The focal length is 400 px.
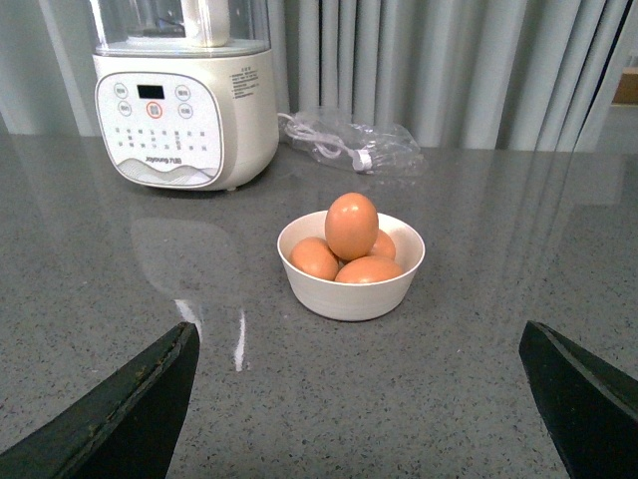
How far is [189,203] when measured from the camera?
503mm

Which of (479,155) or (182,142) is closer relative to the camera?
(182,142)

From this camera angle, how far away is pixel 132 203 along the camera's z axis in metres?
0.502

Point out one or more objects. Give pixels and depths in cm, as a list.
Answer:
- egg (352,226): 29.9 cm
- white bowl (351,294): 28.4 cm

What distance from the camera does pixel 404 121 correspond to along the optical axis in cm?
72.3

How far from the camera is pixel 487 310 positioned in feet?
1.070

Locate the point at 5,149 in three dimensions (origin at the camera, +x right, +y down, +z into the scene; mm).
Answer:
(-559, -170, 699)

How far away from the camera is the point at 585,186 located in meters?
0.564

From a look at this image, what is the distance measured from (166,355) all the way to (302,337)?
8.73 inches

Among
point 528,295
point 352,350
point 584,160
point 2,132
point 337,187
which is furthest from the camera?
point 2,132

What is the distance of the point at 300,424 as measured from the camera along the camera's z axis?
23.5cm

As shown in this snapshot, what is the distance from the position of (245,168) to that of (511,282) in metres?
0.331

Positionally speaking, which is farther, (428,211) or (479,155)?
(479,155)

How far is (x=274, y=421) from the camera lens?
0.237 m

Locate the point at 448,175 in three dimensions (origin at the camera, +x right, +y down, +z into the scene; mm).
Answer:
(193, -105, 599)

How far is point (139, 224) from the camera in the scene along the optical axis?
45.2cm

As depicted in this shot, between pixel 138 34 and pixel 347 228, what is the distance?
1.241 ft

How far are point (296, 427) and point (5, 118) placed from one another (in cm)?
88.3
